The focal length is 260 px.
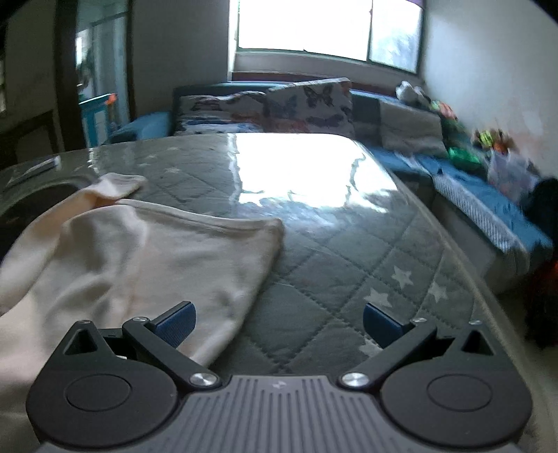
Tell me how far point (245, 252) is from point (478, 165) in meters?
1.97

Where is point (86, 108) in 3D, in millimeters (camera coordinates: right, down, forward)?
(-2296, -1573, 2077)

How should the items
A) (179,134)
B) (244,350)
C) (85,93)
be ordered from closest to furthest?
(244,350)
(179,134)
(85,93)

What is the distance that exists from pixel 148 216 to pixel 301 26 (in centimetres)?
272.4

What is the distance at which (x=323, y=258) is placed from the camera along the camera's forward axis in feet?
0.74

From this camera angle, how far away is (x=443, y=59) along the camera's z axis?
1.70 meters

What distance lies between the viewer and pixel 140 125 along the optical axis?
1.19 meters

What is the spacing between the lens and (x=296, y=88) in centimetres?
156.7

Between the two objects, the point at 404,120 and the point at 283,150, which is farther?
the point at 404,120

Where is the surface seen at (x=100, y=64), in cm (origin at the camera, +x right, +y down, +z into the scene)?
(-279.9, -275.1, 253.1)

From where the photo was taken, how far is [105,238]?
0.17 m

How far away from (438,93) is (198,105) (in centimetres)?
230.2

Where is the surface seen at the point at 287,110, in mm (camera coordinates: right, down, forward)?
(43, -905, 1627)

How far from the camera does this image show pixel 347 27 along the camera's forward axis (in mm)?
1903

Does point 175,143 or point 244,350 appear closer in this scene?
point 244,350

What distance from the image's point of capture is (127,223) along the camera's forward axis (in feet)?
0.62

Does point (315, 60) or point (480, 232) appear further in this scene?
point (315, 60)

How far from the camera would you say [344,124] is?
1.69 meters

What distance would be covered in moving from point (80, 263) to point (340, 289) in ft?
0.68

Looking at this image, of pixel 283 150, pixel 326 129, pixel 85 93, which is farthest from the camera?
pixel 85 93

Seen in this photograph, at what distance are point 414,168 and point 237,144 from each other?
1.34m

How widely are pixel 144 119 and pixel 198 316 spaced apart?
1.65m

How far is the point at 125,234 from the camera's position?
17.7cm
